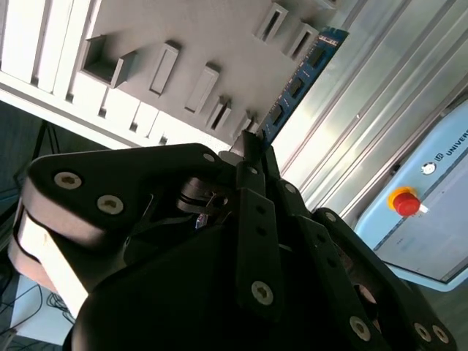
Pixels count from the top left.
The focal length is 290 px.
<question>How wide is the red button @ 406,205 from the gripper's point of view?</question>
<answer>3.1 centimeters</answer>
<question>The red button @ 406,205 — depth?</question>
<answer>35.1 centimeters</answer>
